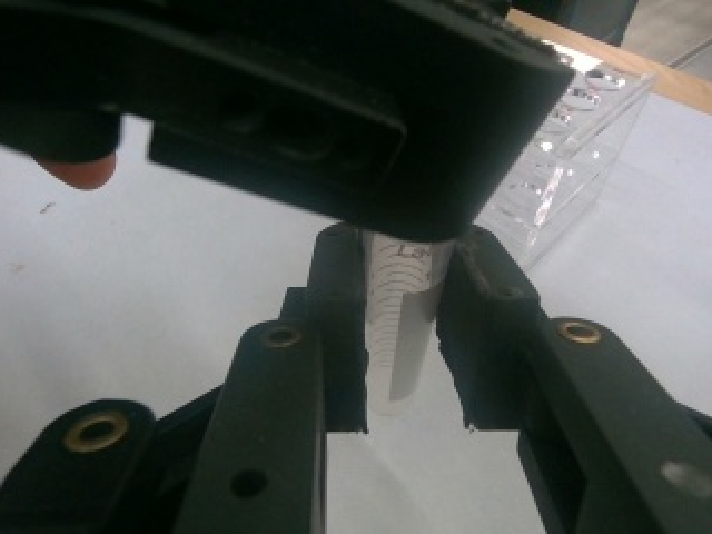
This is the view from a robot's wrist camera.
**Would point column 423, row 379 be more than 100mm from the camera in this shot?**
yes

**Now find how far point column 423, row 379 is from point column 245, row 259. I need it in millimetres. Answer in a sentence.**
The distance of point column 245, row 259 from point column 423, row 379 is about 100mm.

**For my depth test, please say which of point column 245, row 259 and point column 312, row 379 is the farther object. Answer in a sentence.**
Out of point column 245, row 259 and point column 312, row 379, the one further from the camera is point column 245, row 259.

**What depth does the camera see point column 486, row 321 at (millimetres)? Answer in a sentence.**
The z-distance from the camera to point column 486, row 321 is 77mm.

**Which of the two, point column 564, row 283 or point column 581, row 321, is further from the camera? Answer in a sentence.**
Measured from the camera, the farther of point column 564, row 283 and point column 581, row 321 is point column 564, row 283.

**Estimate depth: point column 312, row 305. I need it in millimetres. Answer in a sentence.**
From the viewpoint of this photo, point column 312, row 305 is 78mm away.

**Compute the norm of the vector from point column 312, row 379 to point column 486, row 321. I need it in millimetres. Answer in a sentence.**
Point column 486, row 321 lies at a distance from point column 312, row 379 of about 30mm.

